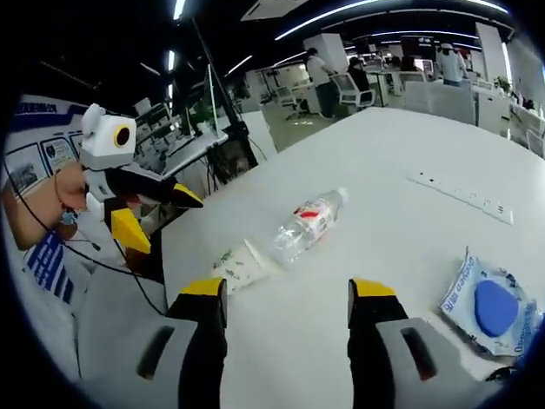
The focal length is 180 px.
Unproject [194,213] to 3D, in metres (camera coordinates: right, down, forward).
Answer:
(-0.244, 0.028, 0.537)

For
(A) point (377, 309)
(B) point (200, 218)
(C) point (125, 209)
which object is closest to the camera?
(A) point (377, 309)

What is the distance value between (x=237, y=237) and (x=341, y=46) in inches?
223.74

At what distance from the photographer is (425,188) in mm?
287

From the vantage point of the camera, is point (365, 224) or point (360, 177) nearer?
point (365, 224)

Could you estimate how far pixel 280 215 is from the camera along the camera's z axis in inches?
15.43

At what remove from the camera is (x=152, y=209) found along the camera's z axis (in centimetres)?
161.6

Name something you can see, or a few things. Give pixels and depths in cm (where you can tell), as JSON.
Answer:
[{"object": "white table", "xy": [413, 135], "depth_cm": 46.1}, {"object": "white power strip", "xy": [461, 194]}, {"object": "red label", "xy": [315, 214], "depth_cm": 28.3}, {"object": "blue-and-white packet", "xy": [463, 291]}]

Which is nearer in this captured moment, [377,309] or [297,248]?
[377,309]

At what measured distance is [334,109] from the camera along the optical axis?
10.106 feet

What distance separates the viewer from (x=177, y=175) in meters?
1.669

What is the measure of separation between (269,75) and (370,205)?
5.349 m

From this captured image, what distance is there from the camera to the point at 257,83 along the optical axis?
4421 mm

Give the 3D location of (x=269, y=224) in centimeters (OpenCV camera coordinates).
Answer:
(-0.7, 4.2, 38.3)

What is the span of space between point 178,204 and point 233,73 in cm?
546.0

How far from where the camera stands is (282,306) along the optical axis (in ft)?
0.764

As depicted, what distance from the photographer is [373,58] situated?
2.085m

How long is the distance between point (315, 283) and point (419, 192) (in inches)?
10.95
